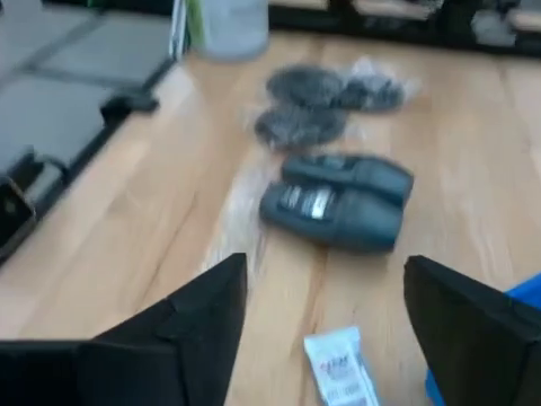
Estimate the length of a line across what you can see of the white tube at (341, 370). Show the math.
Physical size ≈ 3.2 cm
Endpoints: (314, 378), (364, 364)
Apparent size = √((364 − 314)² + (378 − 364)²) = 52 px
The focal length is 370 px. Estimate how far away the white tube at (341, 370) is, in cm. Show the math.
Depth = focal length × physical size ÷ apparent size = 370 × 3.2 ÷ 52 = 22.8 cm
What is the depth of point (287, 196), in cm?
28.3
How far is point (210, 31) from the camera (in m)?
0.456
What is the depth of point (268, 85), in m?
0.435
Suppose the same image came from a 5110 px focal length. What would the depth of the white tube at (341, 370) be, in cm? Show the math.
Depth = focal length × physical size ÷ apparent size = 5110 × 3.2 ÷ 52 = 314.5 cm
